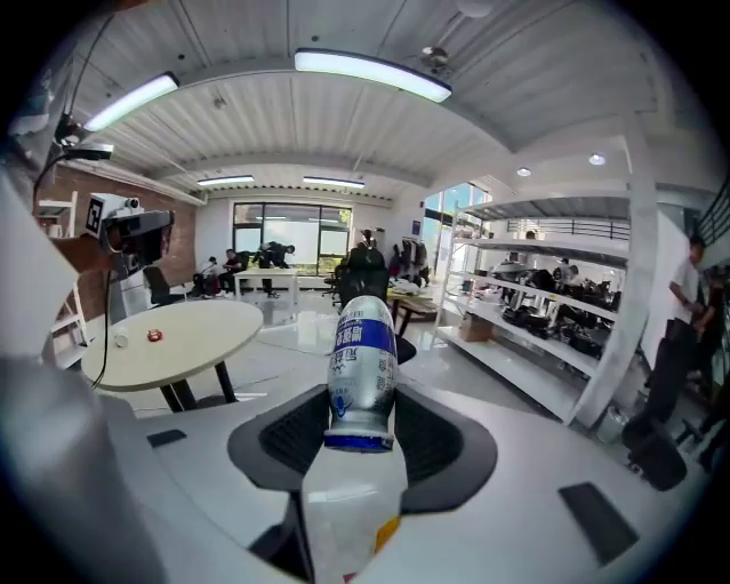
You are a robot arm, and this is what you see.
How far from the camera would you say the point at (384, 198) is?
5.167 m.
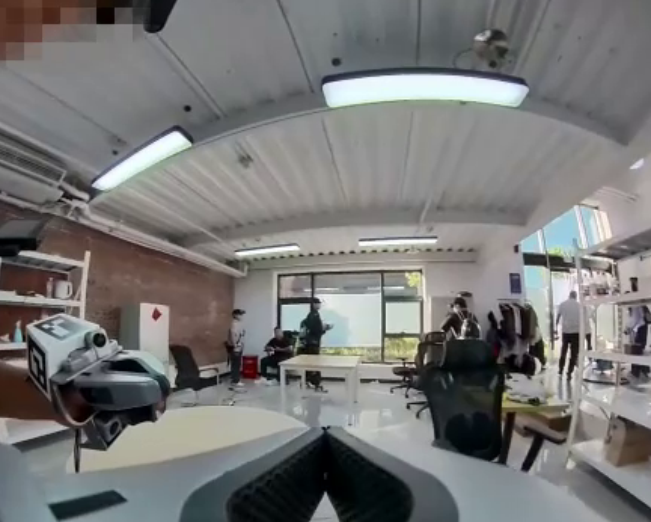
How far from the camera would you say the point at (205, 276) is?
4.697 m.
